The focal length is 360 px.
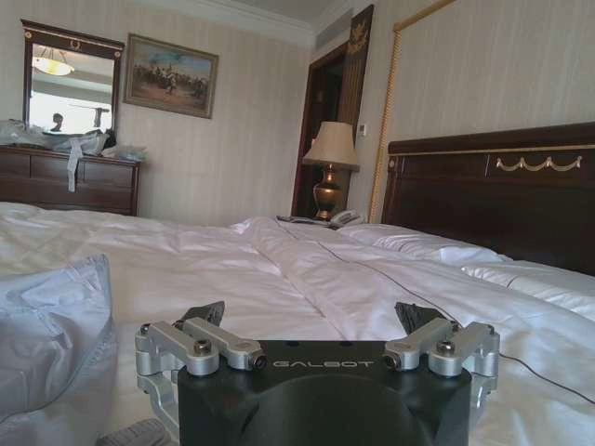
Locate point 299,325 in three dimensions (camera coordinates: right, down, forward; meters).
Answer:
(0.011, 0.176, 0.637)

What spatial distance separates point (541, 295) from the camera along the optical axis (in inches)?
37.37

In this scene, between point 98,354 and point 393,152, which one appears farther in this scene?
point 393,152

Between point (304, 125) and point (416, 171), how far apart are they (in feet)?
6.65

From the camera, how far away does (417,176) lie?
2108mm

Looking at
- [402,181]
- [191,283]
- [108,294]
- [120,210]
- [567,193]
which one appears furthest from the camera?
[120,210]

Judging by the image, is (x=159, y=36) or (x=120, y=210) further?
(x=159, y=36)

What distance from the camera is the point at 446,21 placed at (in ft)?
6.67

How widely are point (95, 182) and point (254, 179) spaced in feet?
5.06

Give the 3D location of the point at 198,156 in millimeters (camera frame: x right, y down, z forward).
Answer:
(-956, -696, 3664)

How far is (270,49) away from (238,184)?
143.0 cm

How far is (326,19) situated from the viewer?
355.1cm

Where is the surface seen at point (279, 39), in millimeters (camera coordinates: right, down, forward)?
(-145, -1935, 3758)

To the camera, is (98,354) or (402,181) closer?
(98,354)

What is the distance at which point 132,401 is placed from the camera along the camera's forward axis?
0.40 metres

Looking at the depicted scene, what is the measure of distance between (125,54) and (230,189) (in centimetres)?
156.0

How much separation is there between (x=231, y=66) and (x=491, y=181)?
2871mm

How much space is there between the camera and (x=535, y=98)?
151.9 centimetres

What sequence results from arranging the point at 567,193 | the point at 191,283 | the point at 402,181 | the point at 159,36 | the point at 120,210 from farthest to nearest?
the point at 159,36, the point at 120,210, the point at 402,181, the point at 567,193, the point at 191,283

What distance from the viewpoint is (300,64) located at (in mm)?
3876

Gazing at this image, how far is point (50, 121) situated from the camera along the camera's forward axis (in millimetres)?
3129

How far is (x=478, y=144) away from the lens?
1709 millimetres

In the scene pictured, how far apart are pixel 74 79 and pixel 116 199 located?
1159 millimetres
